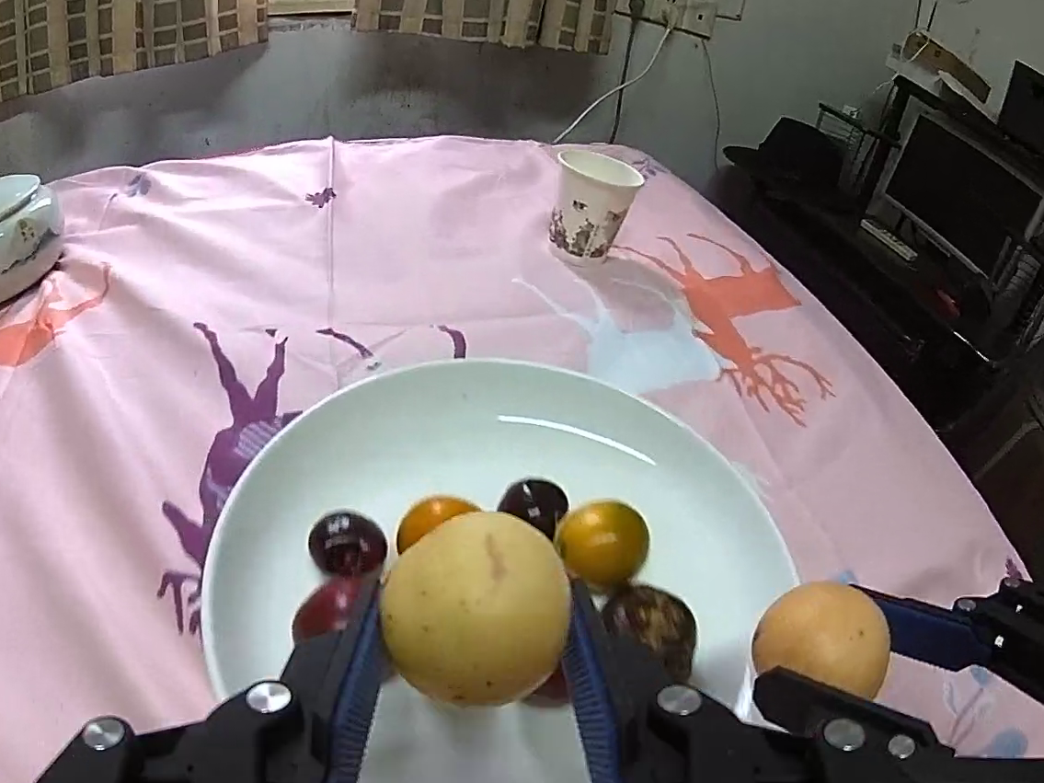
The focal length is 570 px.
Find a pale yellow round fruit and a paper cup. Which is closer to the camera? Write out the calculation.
Pale yellow round fruit: at (474, 604), depth ≈ 9.6 cm
Paper cup: at (597, 185), depth ≈ 39.1 cm
Compare the depths: 9.6 < 39.1
Answer: pale yellow round fruit
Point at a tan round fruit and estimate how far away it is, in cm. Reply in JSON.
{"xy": [827, 634], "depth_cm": 12.6}
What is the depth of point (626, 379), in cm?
35.3
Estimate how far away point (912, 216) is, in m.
1.038
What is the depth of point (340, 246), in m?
0.431
